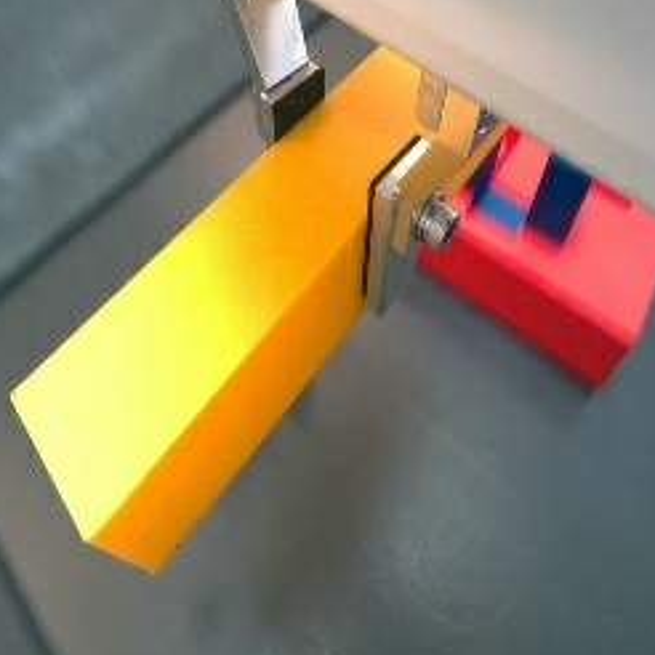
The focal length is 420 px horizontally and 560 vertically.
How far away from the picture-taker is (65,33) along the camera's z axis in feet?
1.350

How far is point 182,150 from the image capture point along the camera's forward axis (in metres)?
0.470

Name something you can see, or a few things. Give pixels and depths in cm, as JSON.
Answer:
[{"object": "board", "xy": [557, 267], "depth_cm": 31.1}, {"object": "bar", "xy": [214, 347], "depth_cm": 10.7}]

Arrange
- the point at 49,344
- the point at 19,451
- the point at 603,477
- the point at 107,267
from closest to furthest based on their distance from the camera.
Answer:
1. the point at 603,477
2. the point at 19,451
3. the point at 49,344
4. the point at 107,267

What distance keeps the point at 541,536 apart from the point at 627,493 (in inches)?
2.66

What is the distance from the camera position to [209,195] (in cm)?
43.7

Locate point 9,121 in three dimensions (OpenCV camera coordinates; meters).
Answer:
(-0.306, -0.149, 0.388)

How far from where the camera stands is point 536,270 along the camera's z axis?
310 millimetres

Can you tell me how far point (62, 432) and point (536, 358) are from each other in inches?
13.30

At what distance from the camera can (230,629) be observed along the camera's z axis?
10.37 inches

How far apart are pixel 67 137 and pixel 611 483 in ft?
1.748

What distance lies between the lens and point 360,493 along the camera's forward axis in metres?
0.298

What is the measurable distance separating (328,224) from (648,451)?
308 millimetres

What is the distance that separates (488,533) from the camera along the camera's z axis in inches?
11.20

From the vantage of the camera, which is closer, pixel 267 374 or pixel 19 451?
pixel 267 374

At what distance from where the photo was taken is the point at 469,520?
0.946 feet

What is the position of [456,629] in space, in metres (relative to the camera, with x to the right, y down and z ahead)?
(0.081, 0.142, 0.260)

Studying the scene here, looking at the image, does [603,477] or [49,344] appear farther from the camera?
[49,344]
